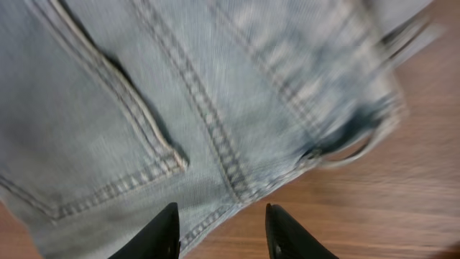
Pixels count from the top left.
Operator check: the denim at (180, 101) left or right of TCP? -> Left
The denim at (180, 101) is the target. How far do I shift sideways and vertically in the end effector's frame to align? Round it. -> Left 3 cm; up 2 cm
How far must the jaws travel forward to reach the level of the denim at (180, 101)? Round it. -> Around 8 cm
